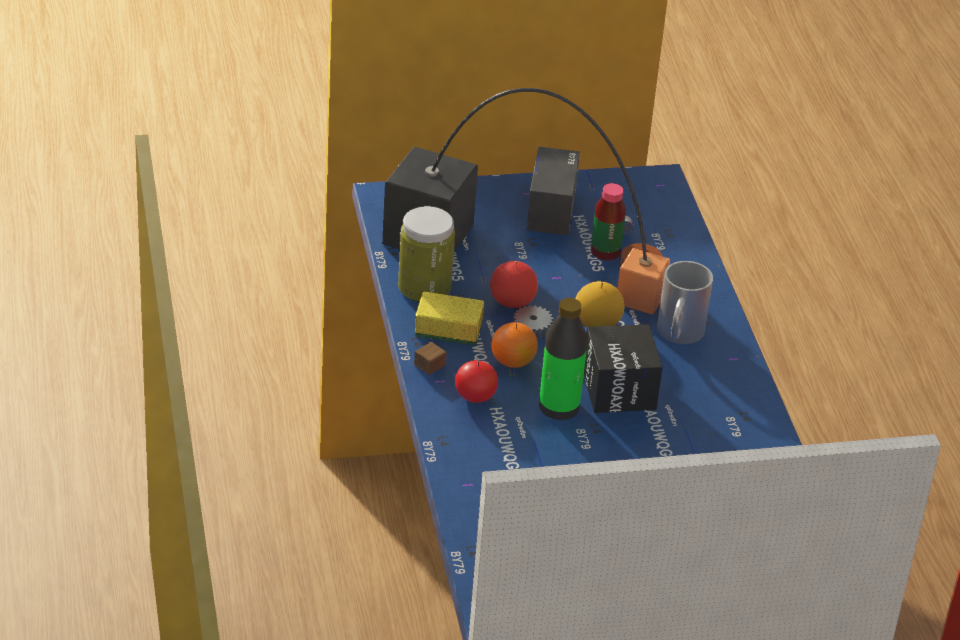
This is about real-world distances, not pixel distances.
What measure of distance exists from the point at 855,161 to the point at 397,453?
4.656 ft

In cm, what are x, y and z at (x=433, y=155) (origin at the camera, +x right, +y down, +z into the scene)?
(-7.0, -24.9, 357.6)

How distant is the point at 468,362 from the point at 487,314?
0.597 ft

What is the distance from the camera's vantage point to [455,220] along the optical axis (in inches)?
139.35

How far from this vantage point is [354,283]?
13.443 feet

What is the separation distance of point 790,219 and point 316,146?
103.1 centimetres

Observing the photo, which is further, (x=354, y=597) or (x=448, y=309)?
(x=354, y=597)

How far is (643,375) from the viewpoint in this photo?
3.284m

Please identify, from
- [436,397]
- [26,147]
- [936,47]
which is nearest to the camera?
[436,397]

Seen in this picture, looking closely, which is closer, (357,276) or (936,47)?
(357,276)

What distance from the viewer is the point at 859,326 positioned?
4749 millimetres

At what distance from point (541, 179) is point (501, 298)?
251 millimetres

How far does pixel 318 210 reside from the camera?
4.941 meters

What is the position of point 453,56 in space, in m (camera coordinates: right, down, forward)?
(-0.043, -0.428, 3.840)

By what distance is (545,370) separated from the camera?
10.708ft

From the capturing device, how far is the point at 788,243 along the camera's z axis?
4953mm

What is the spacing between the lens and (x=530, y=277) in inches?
136.10
